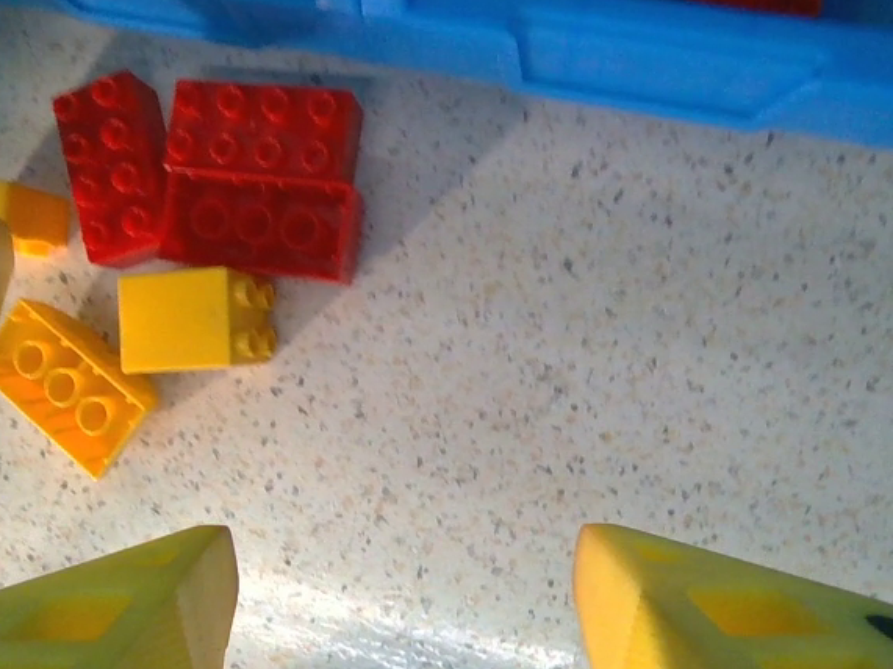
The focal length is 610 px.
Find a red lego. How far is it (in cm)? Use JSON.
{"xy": [113, 132], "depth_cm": 21.1}
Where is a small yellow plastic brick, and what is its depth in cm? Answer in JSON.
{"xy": [46, 361], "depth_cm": 21.3}
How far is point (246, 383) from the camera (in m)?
0.223
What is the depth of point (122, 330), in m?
0.197
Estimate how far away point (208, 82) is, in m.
0.206
